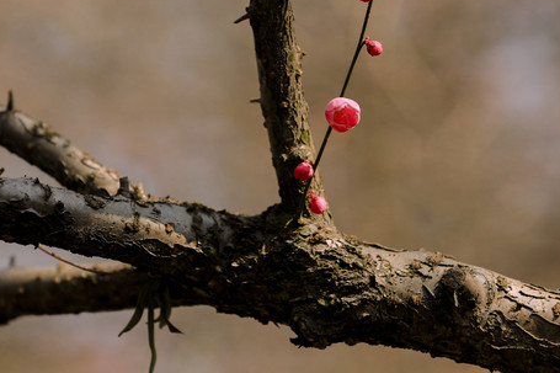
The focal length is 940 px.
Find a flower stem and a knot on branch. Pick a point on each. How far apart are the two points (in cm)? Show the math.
Flower stem: at (348, 78), depth: about 33.9 cm
Knot on branch: at (460, 289), depth: about 36.7 cm
Gap in the image plane: about 9.3 cm
Depth gap = 36.7 - 33.9 = 2.8 cm
Straight-line distance = sqrt(gap in the image plane^2 + depth gap^2) = sqrt(9.3^2 + 2.8^2) = 9.7 cm
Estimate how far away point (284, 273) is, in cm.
37.5
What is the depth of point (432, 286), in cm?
37.4
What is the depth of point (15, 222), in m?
0.347
